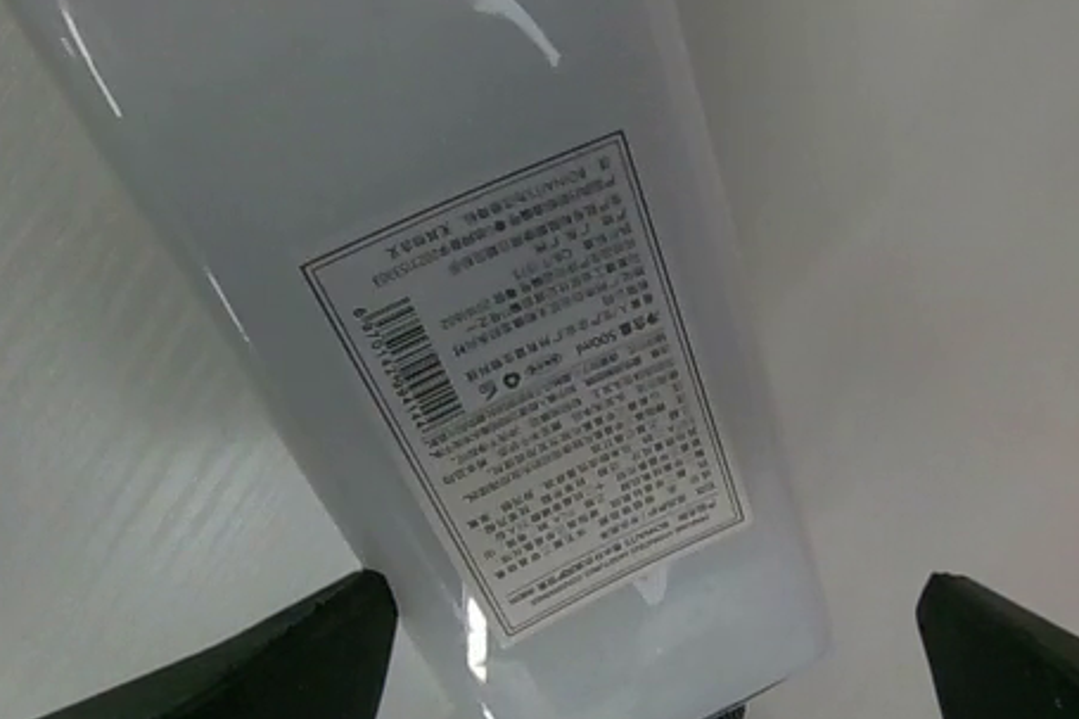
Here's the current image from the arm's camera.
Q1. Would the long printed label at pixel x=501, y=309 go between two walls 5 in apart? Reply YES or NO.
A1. YES

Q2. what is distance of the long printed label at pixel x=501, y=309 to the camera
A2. Approximately 13.5 cm.

